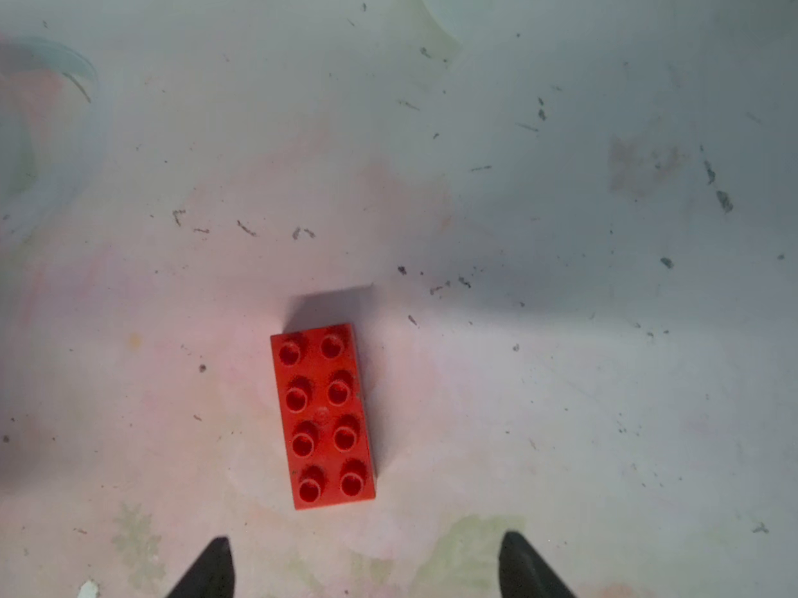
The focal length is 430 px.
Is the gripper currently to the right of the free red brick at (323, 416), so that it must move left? yes
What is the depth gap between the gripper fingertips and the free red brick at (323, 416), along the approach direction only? About 2.7 in along the axis.
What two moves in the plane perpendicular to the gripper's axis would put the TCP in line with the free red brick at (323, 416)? It's 0.5 in left and 0.9 in down in the gripper's frame.
